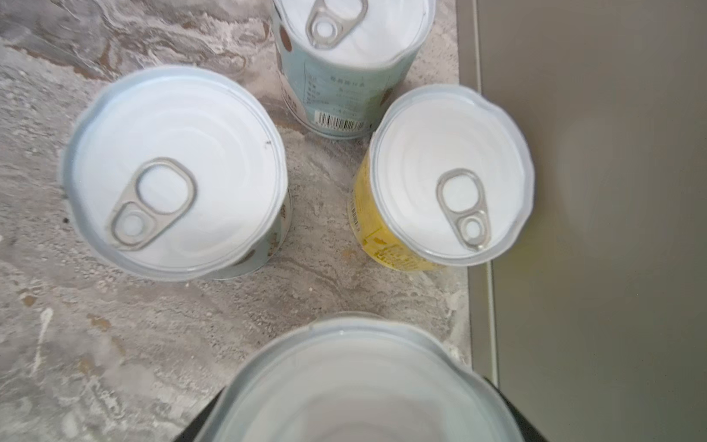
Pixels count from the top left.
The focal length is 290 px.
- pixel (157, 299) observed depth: 15.2cm.
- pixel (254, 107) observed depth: 11.5cm.
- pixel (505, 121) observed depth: 13.1cm.
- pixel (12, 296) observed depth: 14.2cm.
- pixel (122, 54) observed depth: 17.2cm.
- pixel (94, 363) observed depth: 14.2cm.
